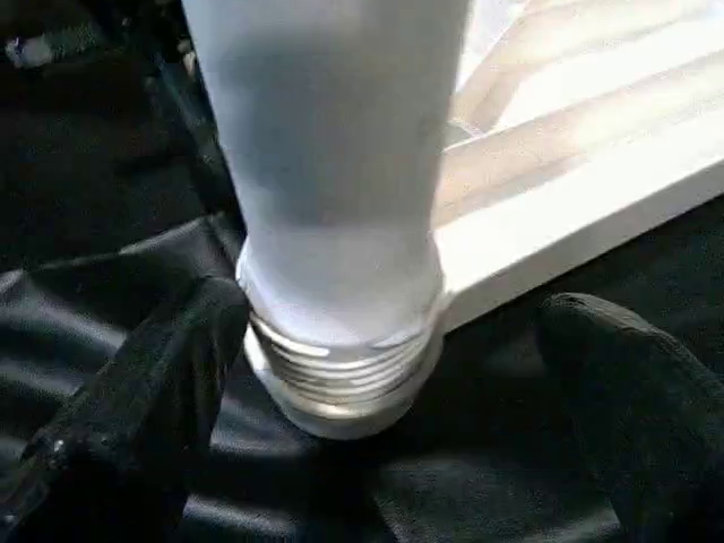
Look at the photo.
Query: Looking at this photo, what's the depth of point (680, 311)?
Result: In this image, the depth of point (680, 311) is roughly 20 cm.
Query: Report the depth value at point (613, 361).
Result: The depth of point (613, 361) is 7 cm.
Query: Looking at this photo, is point (131, 171) farther from the camera than point (643, 370)? True or false?
Result: true
Query: Camera-to-point (677, 272) range?
Result: The camera sees point (677, 272) at a depth of 21 cm.
Query: Point (700, 267) — depth?
Result: Looking through the camera, point (700, 267) is about 21 cm away.
Query: Estimate the camera's range to point (502, 454).
Result: The distance between the camera and point (502, 454) comes out to 17 cm.
Query: I need the actual distance from point (643, 370) to point (680, 311), not the on-screen one.
Result: The real-world distance between point (643, 370) and point (680, 311) is approximately 17 cm.
